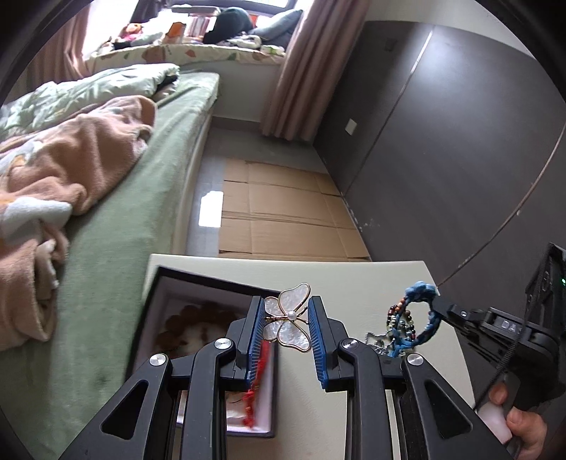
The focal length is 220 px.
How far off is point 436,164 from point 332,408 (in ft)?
2.726

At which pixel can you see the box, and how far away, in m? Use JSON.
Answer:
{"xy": [198, 283], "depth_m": 0.165}

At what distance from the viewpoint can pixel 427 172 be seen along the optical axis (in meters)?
0.667

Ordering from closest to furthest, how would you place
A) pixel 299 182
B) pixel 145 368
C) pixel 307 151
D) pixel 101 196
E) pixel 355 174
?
pixel 145 368 → pixel 101 196 → pixel 355 174 → pixel 299 182 → pixel 307 151

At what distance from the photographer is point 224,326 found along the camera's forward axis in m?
0.185

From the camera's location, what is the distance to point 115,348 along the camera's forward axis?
0.141 metres

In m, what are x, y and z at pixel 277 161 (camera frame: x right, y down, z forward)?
(-0.047, -0.533, 1.305)

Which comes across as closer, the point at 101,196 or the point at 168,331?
the point at 168,331

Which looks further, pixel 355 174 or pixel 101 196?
pixel 355 174

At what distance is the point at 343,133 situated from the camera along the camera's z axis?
1215 mm

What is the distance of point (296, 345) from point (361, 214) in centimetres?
105.9

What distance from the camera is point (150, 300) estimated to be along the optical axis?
140 mm

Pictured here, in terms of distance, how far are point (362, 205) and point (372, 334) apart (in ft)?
3.075

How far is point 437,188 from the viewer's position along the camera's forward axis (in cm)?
63.0

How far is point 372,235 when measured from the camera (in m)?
0.984

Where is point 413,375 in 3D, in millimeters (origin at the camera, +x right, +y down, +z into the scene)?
(42, 43, 53)

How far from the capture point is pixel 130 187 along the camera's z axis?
26.6 cm

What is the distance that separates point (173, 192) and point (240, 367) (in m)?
0.366
